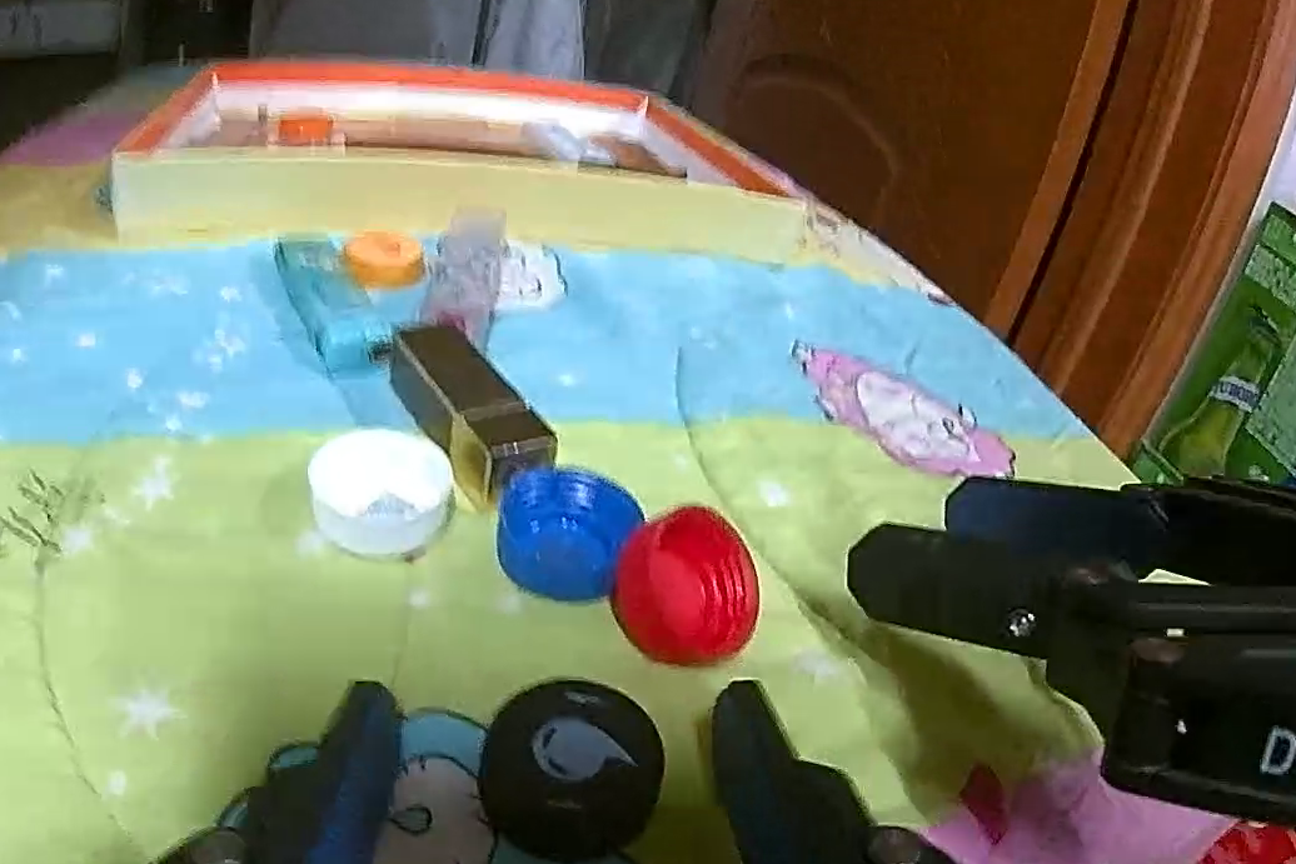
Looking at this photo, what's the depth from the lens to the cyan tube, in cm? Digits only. 21.5
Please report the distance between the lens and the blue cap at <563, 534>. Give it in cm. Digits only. 15.2
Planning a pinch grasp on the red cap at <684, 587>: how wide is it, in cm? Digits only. 2.9
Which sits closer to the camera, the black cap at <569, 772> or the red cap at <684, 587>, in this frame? black cap
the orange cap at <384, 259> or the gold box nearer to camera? gold box
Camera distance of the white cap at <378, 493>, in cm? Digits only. 15.6
